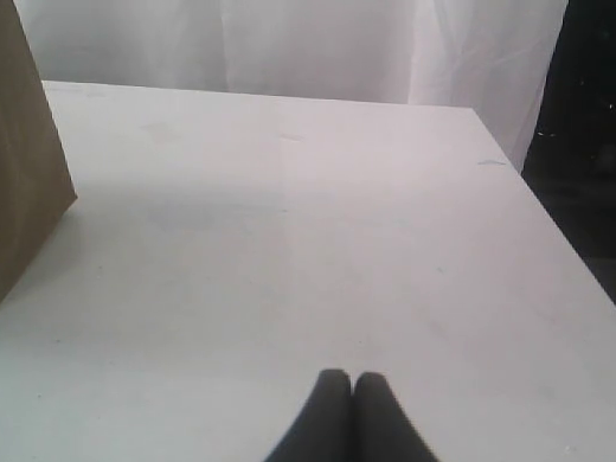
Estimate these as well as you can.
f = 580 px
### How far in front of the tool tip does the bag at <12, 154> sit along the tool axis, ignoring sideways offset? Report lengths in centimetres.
27.8 cm in the pointing direction.

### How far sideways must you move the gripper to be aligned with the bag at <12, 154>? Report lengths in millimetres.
My estimate is 214 mm to the left.

